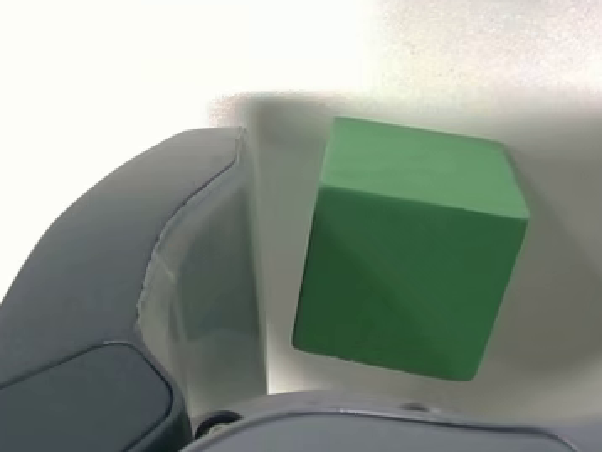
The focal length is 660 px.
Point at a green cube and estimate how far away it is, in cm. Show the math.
Pixel: (419, 219)
Edge pixels: (312, 230), (512, 268)
Span in the image = √((512 − 312)² + (268 − 230)²) = 204 px
True span ≈ 3.6 cm
Depth = focal length × true span / span in the image = 660 × 3.6 / 204 = 11.6 cm
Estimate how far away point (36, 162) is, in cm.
17.9
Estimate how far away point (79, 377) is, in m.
0.072
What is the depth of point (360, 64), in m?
0.151
